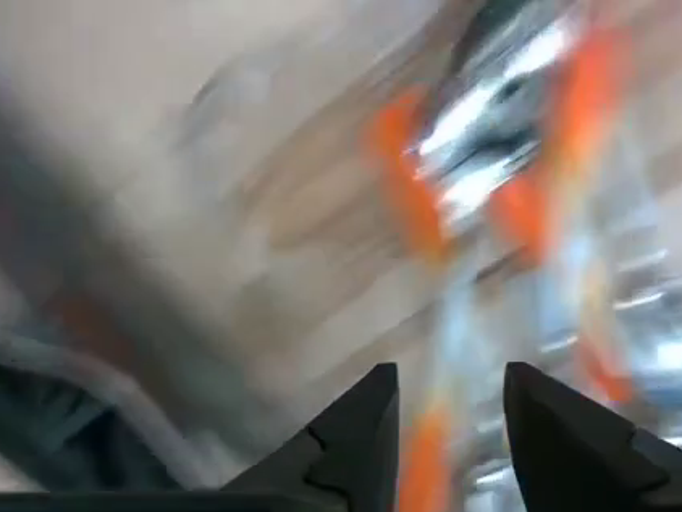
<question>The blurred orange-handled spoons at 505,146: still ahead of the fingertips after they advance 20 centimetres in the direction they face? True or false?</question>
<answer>false</answer>
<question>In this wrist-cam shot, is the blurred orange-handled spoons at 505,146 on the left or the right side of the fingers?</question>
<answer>right</answer>
